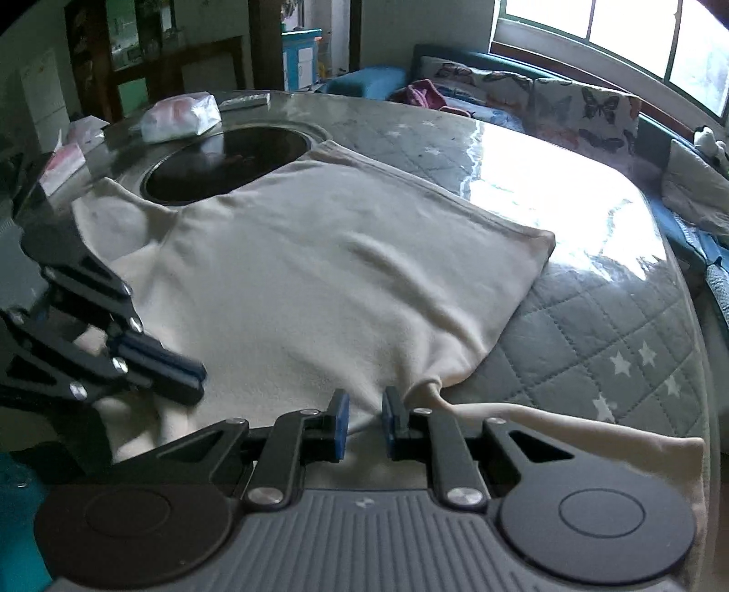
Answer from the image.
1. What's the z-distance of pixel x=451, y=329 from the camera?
0.209m
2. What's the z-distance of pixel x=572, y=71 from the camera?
1.408m
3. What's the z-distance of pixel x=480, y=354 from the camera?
0.200m
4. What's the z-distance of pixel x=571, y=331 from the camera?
0.215m
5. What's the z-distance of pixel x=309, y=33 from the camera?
2.416m
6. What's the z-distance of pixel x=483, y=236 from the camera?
0.272m
